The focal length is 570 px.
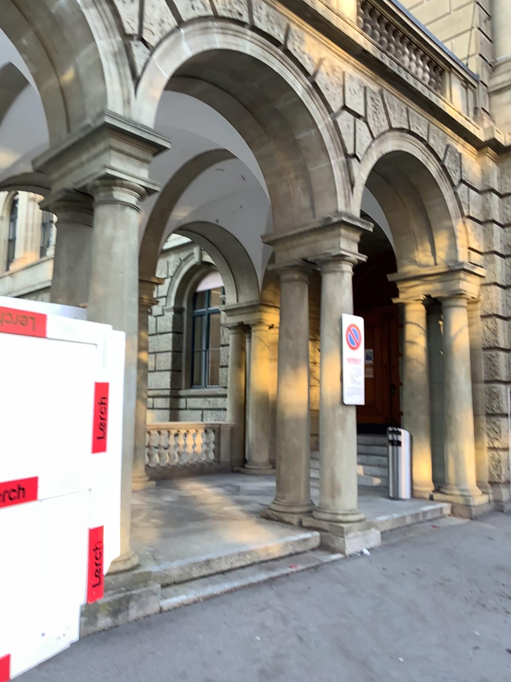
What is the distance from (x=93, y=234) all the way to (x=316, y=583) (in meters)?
3.44

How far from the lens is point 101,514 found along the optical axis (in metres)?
4.02

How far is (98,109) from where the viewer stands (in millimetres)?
4559

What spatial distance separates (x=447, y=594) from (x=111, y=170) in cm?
431

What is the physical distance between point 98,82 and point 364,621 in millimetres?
4587

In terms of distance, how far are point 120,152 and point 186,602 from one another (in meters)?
3.54

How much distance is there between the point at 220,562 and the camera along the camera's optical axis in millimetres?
4855

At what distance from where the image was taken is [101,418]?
13.1 feet

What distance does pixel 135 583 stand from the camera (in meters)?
4.17

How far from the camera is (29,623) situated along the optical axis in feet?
11.2

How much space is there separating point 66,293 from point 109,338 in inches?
37.7

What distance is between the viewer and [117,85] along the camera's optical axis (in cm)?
456

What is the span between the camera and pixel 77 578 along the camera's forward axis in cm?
380

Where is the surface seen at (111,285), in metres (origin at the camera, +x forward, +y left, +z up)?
(4.35, 1.10, 0.37)

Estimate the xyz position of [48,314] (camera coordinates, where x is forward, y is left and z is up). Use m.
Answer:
(3.69, 1.34, 0.12)

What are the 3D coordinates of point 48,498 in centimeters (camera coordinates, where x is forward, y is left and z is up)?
(355, 129, -103)

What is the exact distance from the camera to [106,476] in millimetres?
4066
